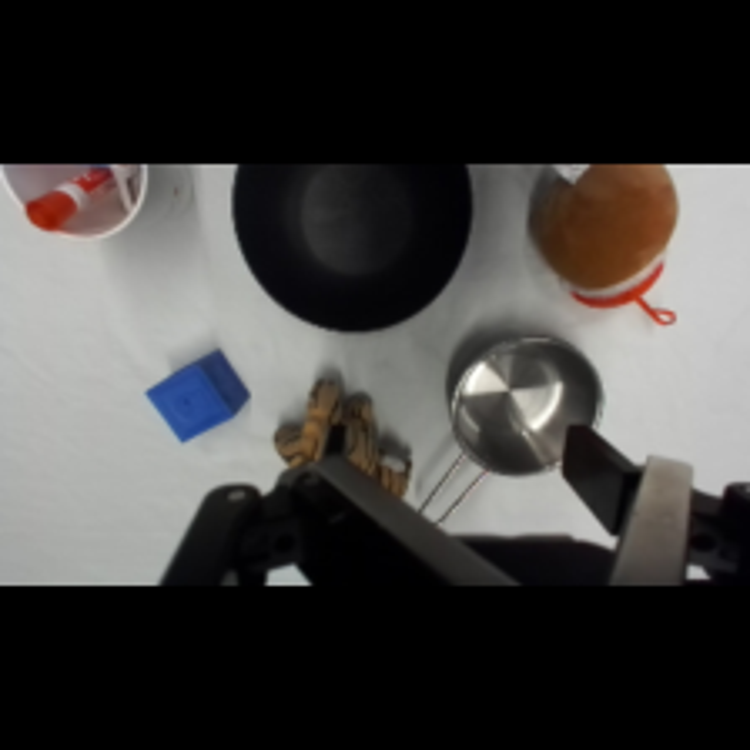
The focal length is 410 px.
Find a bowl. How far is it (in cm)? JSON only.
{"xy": [353, 236], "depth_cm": 35.8}
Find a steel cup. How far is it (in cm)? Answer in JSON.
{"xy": [523, 403], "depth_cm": 40.6}
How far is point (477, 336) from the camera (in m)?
0.390
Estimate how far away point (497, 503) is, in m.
0.445
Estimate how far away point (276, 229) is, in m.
0.339
